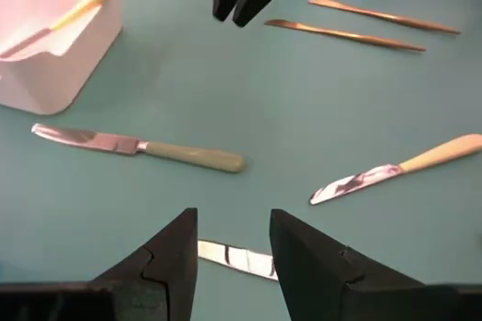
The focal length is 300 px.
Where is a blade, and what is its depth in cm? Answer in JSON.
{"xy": [380, 173], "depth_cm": 29.3}
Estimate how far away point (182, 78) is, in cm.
35.0
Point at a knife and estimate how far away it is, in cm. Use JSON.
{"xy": [218, 160], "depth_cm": 28.6}
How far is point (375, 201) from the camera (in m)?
0.280
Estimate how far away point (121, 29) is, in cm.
38.9
